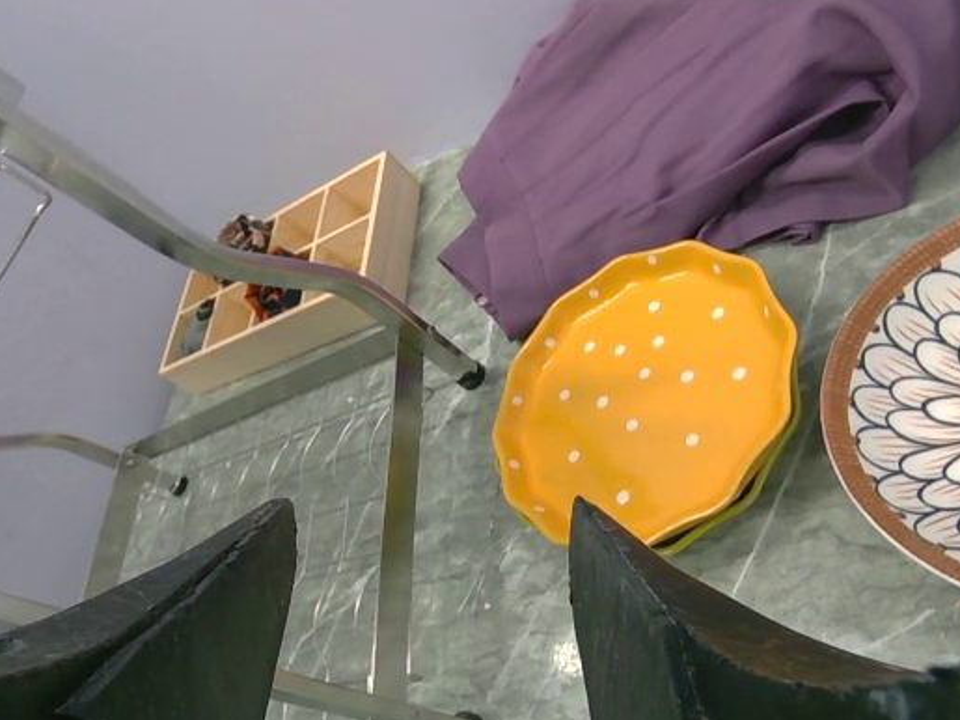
Question: Relative to the brown-patterned plate located at (931, 372), is the camera's pointing error a rightward one?
Answer: no

Question: Would the orange dotted plate located at (649, 394) survive a crop that discards the right half of the image?
Answer: no

